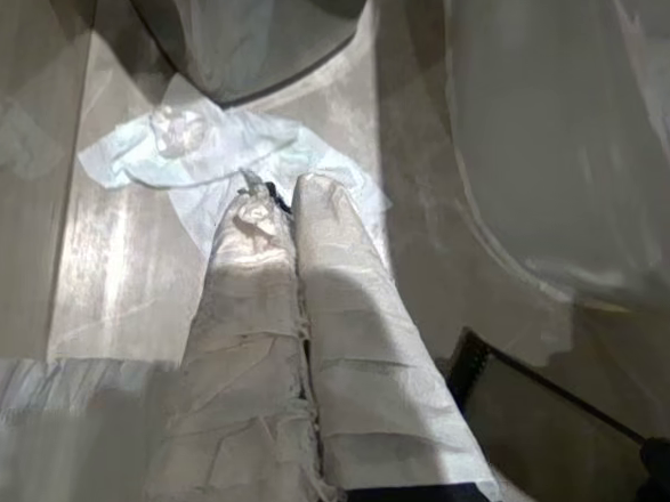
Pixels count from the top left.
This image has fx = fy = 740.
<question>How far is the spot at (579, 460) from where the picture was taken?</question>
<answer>66.9 centimeters</answer>
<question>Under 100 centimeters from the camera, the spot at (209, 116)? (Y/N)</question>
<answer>Y</answer>
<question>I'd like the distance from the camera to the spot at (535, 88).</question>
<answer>55.6 centimeters</answer>
